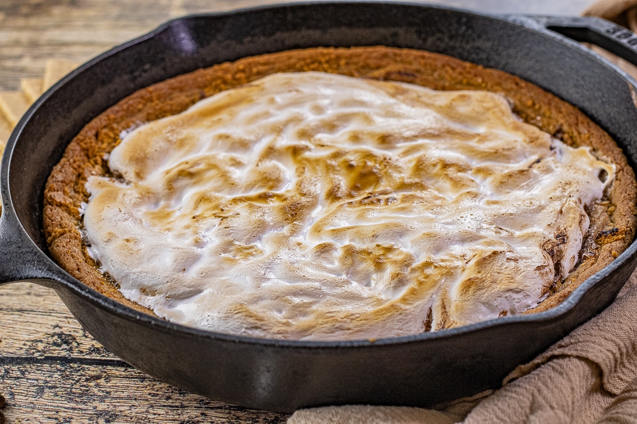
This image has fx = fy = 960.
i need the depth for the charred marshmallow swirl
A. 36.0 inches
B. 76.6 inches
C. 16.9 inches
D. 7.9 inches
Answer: C
